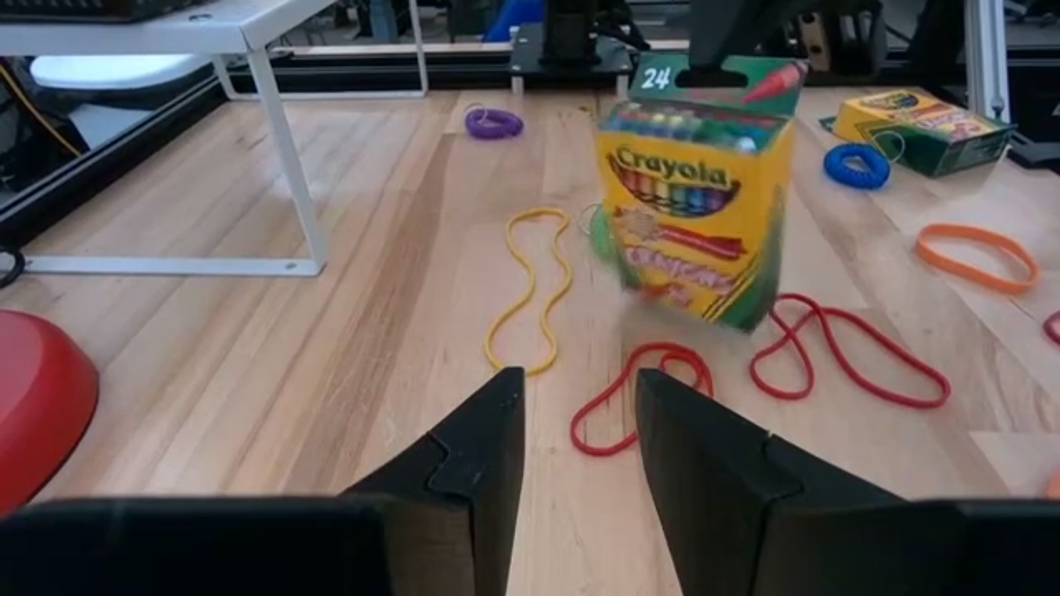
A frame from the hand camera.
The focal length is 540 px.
Question: From where this photo was taken, how far away is the yellow-and-green crayon box seen at (693, 143), in m? Just the number.
Answer: 0.199

Question: From this photo, how wide is the yellow-and-green crayon box seen at (693, 143), in m? Just the number.
Answer: 0.074

